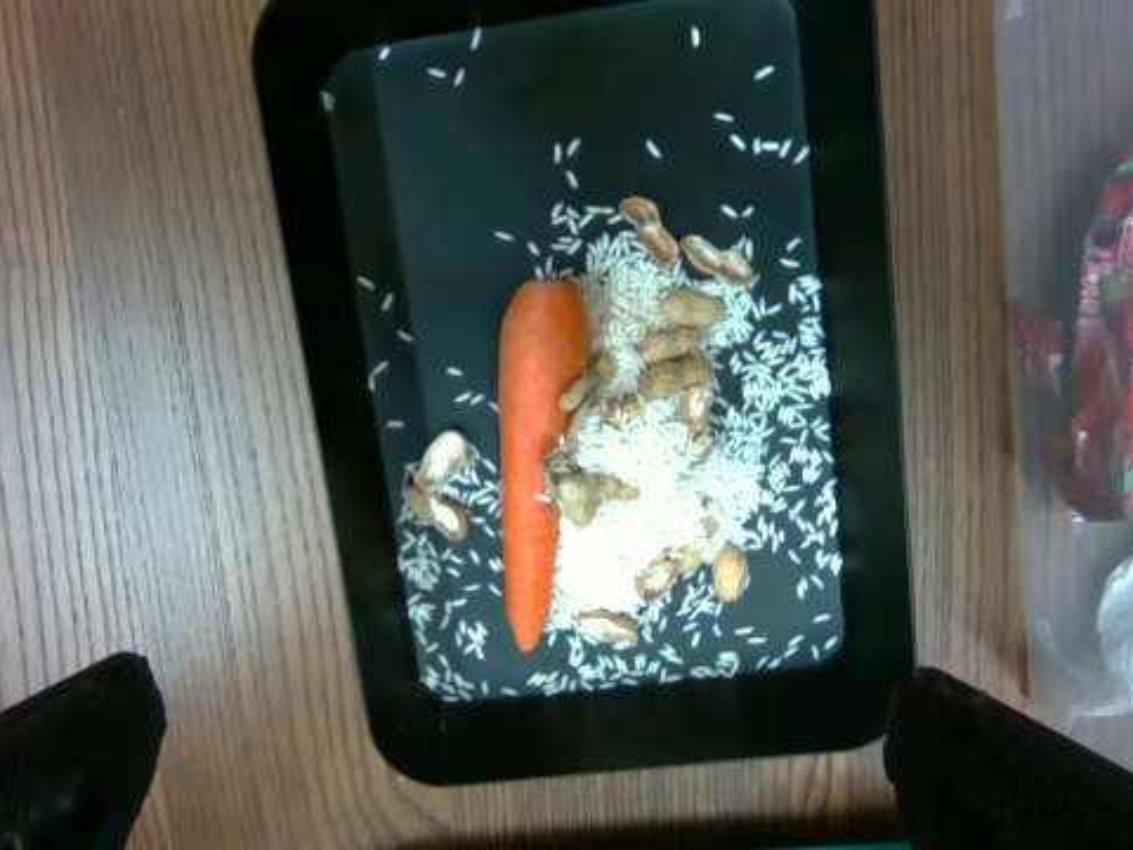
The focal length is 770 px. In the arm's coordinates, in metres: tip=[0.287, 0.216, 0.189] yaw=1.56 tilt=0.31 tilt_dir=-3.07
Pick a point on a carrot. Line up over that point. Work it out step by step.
Carrot: pixel (548, 327)
Spot straight below the gripper: (538, 455)
Offset right in the picture ≈ 0.004 m
Offset up in the picture ≈ 0.044 m
Picture right, in the arm's axes = (cos(yaw), sin(yaw)) = (cos(1.56), sin(1.56)) = (0.011, 1.000)
Picture up, in the arm's axes = (-sin(yaw), cos(yaw)) = (-1.000, 0.011)
Move = offset right × picture right + offset up × picture up = 0.004 × (0.011, 1.000) + 0.044 × (-1.000, 0.011) = (-0.044, 0.004) m
New position = tip + move = (0.287, 0.216) + (-0.044, 0.004) = (0.243, 0.220) m
Distance to move = √((-0.044)² + 0.004²) = 0.044 m
Lined up before moving (within 0.02 m)? 0.044 ≥ 0.02, so no
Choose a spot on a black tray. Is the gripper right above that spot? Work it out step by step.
Black tray: pixel (803, 709)
Spot straight below the gripper: (538, 455)
Offset right in the picture ≈ 0.102 m
Offset up in the picture ≈ -0.099 m
Picture right, in the arm's axes = (cos(yaw), sin(yaw)) = (cos(1.56), sin(1.56)) = (0.011, 1.000)
Picture up, in the arm's axes = (-sin(yaw), cos(yaw)) = (-1.000, 0.011)
Move = offset right × picture right + offset up × picture up = 0.102 × (0.011, 1.000) + (-0.099) × (-1.000, 0.011) = (0.100, 0.101) m
New position = tip + move = (0.287, 0.216) + (0.100, 0.101) = (0.387, 0.317) m
Distance to move = √(0.100² + 0.101²) = 0.142 m
Lined up (within 0.02 m)? 0.142 ≥ 0.02, so no
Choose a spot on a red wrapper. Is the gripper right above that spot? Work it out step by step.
Red wrapper: pixel (1094, 355)
Spot straight below the gripper: (538, 455)
Offset right in the picture ≈ 0.177 m
Offset up in the picture ≈ 0.037 m
Picture right, in the arm's axes = (cos(yaw), sin(yaw)) = (cos(1.56), sin(1.56)) = (0.011, 1.000)
Picture up, in the arm's axes = (-sin(yaw), cos(yaw)) = (-1.000, 0.011)
Move = offset right × picture right + offset up × picture up = 0.177 × (0.011, 1.000) + 0.037 × (-1.000, 0.011) = (-0.035, 0.177) m
New position = tip + move = (0.287, 0.216) + (-0.035, 0.177) = (0.252, 0.393) m
Distance to move = √((-0.035)² + 0.177²) = 0.180 m
Lined up (within 0.02 m)? 0.180 ≥ 0.02, so no
